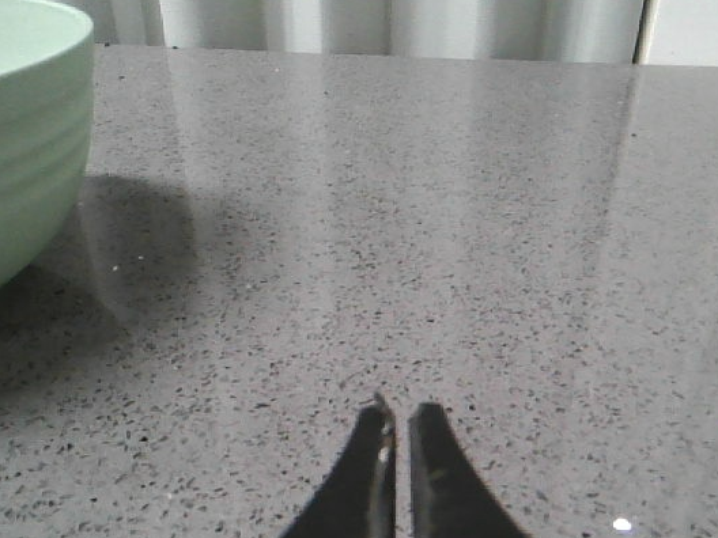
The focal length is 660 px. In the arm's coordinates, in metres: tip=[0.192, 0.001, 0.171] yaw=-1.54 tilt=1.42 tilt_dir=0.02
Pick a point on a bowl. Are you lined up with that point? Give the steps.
Bowl: at (8, 136)
Going straight down, the gripper lands: below the image
Offset right in the image ≈ -0.107 m
Offset up in the image ≈ 0.100 m
Image right, in the arm's axes = (cos(yaw), sin(yaw)) = (cos(-1.54), sin(-1.54)) = (0.031, -1.000)
Image up, in the arm's axes = (-sin(yaw), cos(yaw)) = (1.000, 0.031)
Move = offset right · image right + offset up · image up = -0.107 · (0.031, -1.000) + 0.100 · (1.000, 0.031) = (0.097, 0.110) m
Goal = tip + move = (0.192, 0.001) + (0.097, 0.110) = (0.289, 0.111) m
Length of the move = √(0.097² + 0.110²) = 0.147 m
Lined up (within 0.02 m)? 0.147 ≥ 0.02, so no
